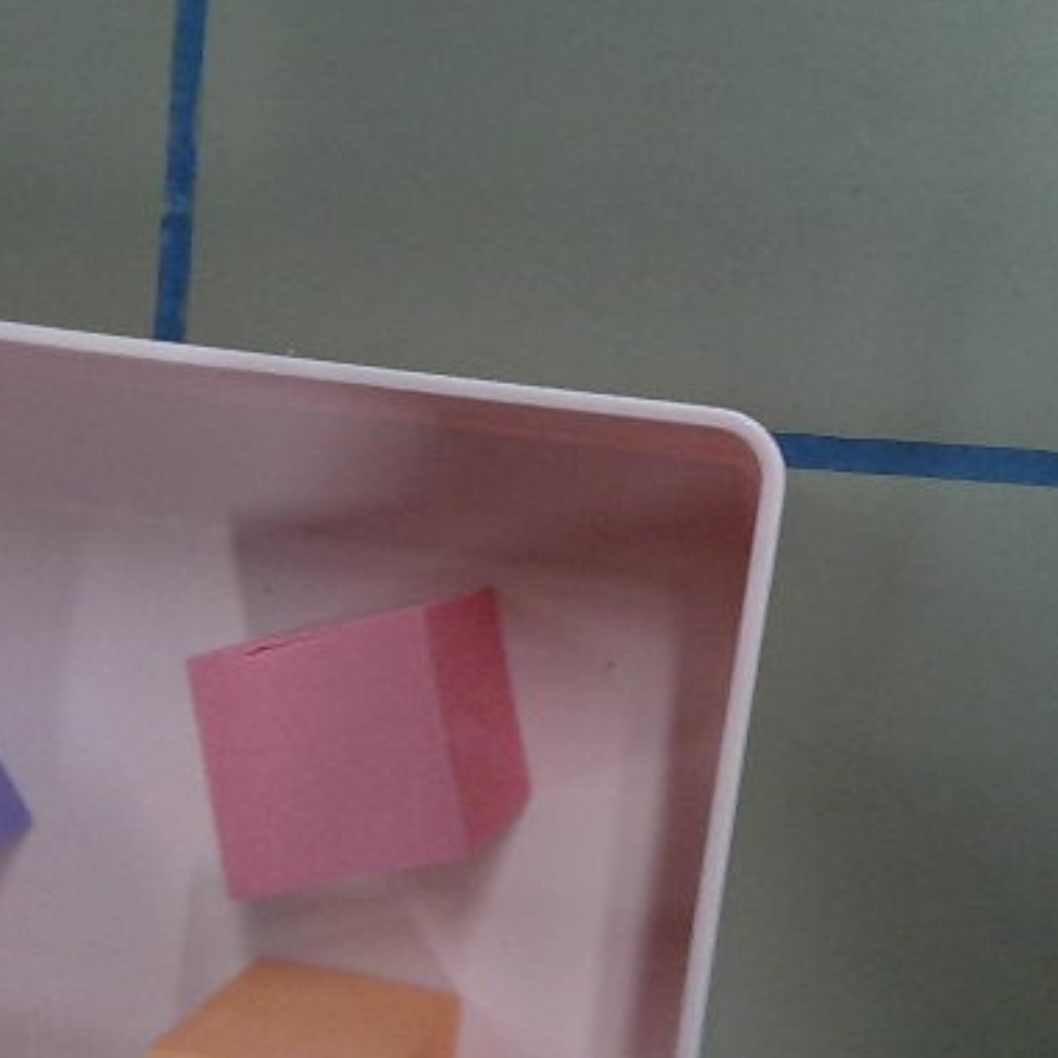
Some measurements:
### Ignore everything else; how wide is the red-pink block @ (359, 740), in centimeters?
8 cm

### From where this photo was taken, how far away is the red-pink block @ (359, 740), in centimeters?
31 cm

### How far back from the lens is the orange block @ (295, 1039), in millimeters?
334 mm

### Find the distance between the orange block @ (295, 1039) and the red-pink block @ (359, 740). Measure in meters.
0.09 m

